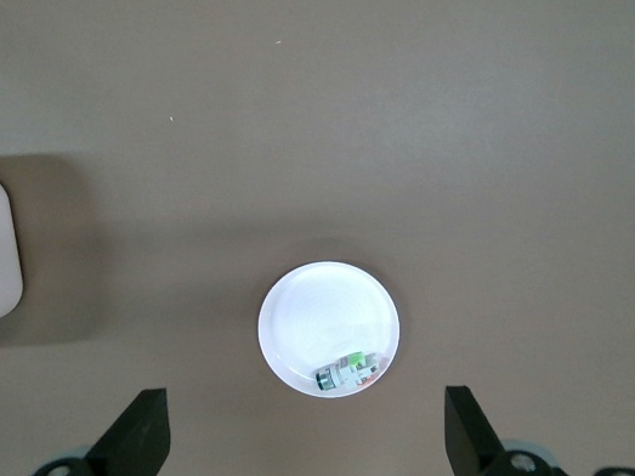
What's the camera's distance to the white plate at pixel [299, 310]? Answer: The white plate at pixel [299, 310] lies at roughly 61.6 centimetres from the camera.
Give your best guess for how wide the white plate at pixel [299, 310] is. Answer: Measured across, the white plate at pixel [299, 310] comes to 18.4 centimetres.
